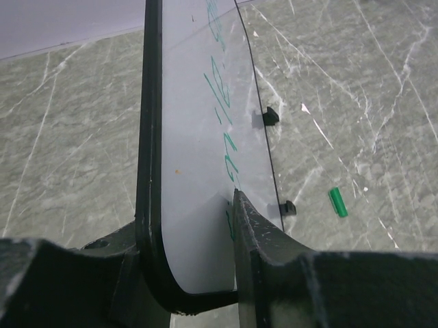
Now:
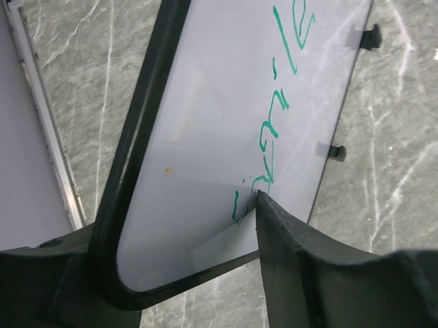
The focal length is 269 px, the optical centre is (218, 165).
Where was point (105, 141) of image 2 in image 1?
[25, 182]
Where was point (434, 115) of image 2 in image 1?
[311, 148]
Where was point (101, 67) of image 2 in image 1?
[35, 126]
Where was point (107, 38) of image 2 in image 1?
[45, 106]
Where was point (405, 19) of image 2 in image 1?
[275, 87]
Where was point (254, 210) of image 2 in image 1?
moved
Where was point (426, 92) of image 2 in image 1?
[300, 132]
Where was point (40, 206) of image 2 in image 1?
out of view
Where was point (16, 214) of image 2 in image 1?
out of view
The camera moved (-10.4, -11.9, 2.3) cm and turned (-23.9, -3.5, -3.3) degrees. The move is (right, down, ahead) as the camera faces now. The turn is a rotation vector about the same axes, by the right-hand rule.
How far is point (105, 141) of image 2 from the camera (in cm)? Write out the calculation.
Same point in image 1: (25, 182)
Lens distortion: small
Corrected for the turn = (25, 182) rotated by (23.9, 3.5, 3.3) degrees = (39, 56)
Parallax in y = 56 - 141 = -85 px
Pixels from centre = 56 - 165 = -109 px
Depth = (focal length × move down - pixels from centre × move ahead) / parallax = (269 × (-11.9) - (-109) × 2.3) / (-85) = (-3201.1 - (-250.7)) / (-85) = -2950.4 / (-85) = 34.7 cm
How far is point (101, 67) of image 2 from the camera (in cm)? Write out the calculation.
Same point in image 1: (35, 126)
Lens distortion: small
Corrected for the turn = (35, 126) rotated by (23.9, 3.5, 3.3) degrees = (36, -12)
Parallax in y = -12 - 67 = -79 px
Pixels from centre = -12 - 165 = -177 px
Depth = (focal length × move down - pixels from centre × move ahead) / parallax = (269 × (-11.9) - (-177) × 2.3) / (-79) = (-3201.1 - (-407.1)) / (-79) = -2794 / (-79) = 35.4 cm
